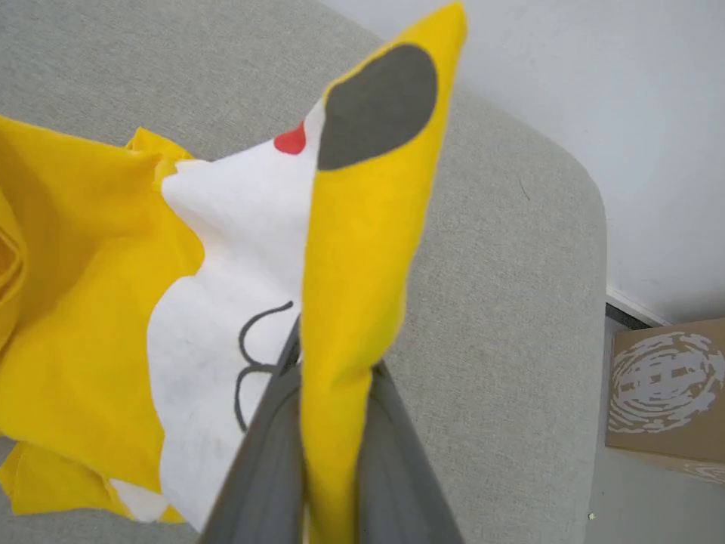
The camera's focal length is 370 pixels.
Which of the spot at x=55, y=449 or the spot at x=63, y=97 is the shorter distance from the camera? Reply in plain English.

It's the spot at x=55, y=449.

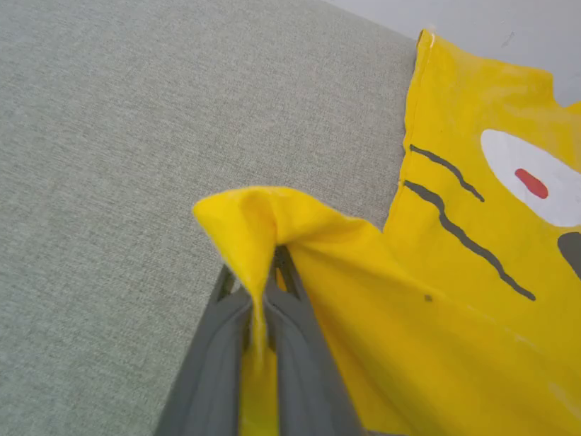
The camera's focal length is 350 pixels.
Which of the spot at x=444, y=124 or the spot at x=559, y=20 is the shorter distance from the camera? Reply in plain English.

It's the spot at x=444, y=124.

